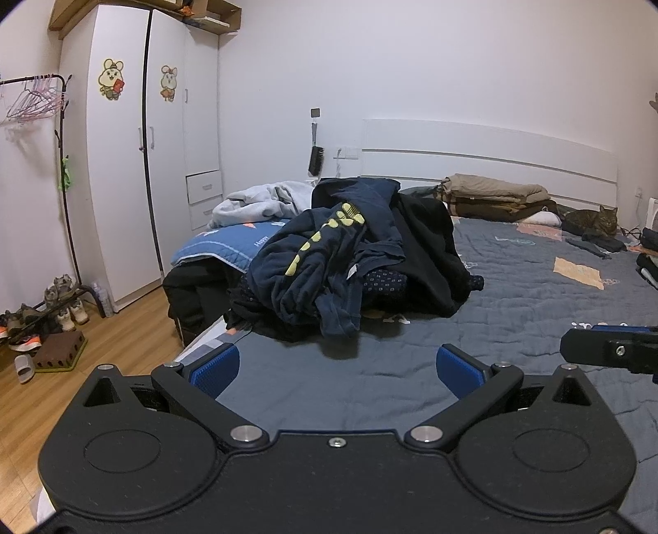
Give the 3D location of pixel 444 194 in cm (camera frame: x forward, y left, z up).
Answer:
(151.7, -55.4, 40.2)

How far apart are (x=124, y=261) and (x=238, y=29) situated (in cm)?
188.5

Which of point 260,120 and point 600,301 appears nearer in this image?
point 600,301

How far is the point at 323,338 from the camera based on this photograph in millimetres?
552

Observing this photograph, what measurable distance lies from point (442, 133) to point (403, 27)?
78.4 centimetres

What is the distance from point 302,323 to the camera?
1.734ft

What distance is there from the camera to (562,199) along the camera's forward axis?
4.965 feet

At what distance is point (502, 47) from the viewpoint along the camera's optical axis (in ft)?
4.426

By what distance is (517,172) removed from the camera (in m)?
1.565

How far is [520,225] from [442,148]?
66.3 cm

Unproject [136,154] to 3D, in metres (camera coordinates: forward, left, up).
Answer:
(1.430, 1.168, 0.683)

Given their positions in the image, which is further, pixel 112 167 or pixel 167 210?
pixel 167 210

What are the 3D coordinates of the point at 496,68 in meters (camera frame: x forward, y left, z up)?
(1.420, -0.975, 1.253)

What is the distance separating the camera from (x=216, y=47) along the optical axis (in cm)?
181.6

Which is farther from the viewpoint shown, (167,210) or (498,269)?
(167,210)

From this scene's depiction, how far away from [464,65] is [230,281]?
5.901ft

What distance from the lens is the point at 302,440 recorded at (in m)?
0.059

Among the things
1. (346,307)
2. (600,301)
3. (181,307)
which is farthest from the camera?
(181,307)

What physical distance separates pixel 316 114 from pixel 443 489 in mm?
2161

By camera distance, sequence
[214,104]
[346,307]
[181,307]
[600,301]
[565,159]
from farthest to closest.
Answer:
[214,104]
[565,159]
[181,307]
[600,301]
[346,307]

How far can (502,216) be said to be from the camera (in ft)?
4.516

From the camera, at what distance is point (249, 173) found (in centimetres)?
219.3

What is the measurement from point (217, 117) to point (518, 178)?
2.160 m
